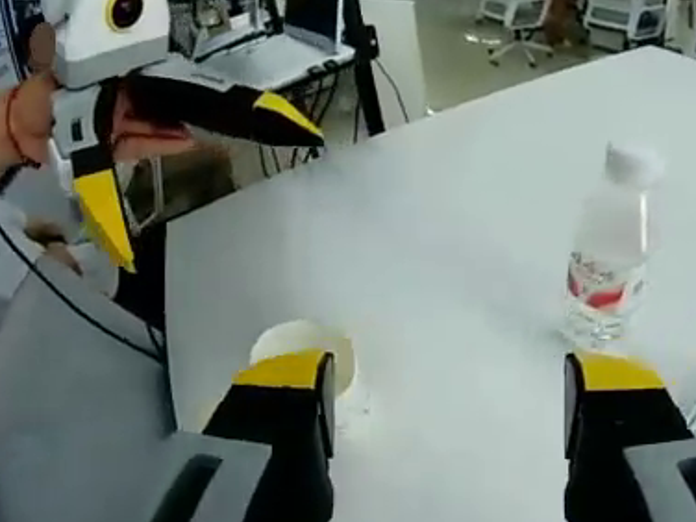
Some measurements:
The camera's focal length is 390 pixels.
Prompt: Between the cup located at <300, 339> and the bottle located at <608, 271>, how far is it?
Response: Approximately 198 mm

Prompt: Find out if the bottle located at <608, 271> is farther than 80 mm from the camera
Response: Yes

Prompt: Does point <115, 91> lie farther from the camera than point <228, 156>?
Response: No

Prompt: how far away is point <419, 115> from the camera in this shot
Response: Approximately 2082 mm

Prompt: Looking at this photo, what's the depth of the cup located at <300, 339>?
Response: Approximately 260 mm

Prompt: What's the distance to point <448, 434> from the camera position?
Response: Approximately 256 mm

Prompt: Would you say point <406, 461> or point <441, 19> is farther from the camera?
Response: Point <441, 19>

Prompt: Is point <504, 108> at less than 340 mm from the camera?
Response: No

